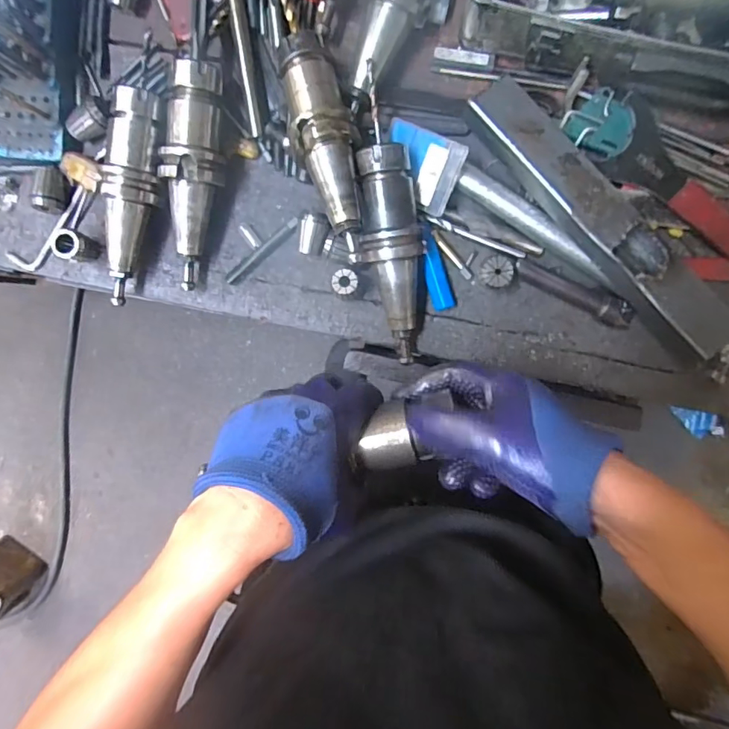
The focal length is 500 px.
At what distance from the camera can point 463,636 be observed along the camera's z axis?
0.275 m

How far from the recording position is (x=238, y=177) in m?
0.491

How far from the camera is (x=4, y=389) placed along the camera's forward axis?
1356 mm

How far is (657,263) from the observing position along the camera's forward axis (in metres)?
0.444

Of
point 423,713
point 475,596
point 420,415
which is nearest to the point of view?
point 423,713

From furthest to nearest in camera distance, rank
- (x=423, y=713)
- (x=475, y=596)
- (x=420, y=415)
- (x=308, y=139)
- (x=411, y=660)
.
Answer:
(x=308, y=139) > (x=420, y=415) > (x=475, y=596) > (x=411, y=660) > (x=423, y=713)

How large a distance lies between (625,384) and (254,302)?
14.83 inches

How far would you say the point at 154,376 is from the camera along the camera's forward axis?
133.4 centimetres

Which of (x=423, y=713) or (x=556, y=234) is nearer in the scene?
(x=423, y=713)

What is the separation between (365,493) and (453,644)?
113 mm

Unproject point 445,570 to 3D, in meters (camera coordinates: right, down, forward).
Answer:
(0.053, 0.134, 0.326)

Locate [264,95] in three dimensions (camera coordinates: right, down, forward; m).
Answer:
(-0.095, -0.258, 0.473)

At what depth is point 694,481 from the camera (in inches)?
48.99

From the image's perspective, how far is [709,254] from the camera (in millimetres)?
469

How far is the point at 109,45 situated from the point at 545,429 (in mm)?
531

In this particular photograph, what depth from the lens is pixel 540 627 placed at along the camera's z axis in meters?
0.277

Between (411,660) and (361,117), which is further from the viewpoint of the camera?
(361,117)

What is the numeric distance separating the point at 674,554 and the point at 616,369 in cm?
24.2

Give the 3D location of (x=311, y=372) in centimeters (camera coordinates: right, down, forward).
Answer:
(-14.1, 2.0, 132.9)

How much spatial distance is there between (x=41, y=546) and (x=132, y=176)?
4.378 feet

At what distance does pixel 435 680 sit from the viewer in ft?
0.817

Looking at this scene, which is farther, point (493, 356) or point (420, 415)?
point (493, 356)

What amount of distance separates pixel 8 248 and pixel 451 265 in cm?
45.4
